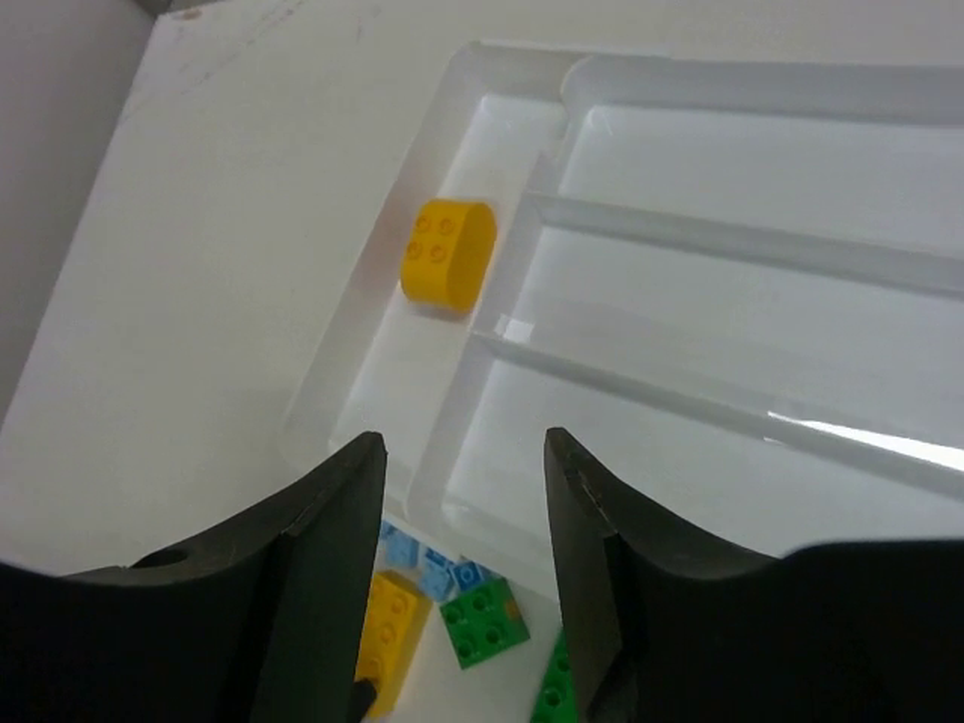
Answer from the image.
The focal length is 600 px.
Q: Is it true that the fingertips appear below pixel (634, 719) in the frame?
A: no
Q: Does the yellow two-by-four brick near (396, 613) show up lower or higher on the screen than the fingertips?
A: lower
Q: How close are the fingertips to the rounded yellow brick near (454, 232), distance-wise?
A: approximately 19.5 cm
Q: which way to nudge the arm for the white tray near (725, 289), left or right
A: right
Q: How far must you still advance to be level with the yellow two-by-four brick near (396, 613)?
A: approximately 1.6 cm
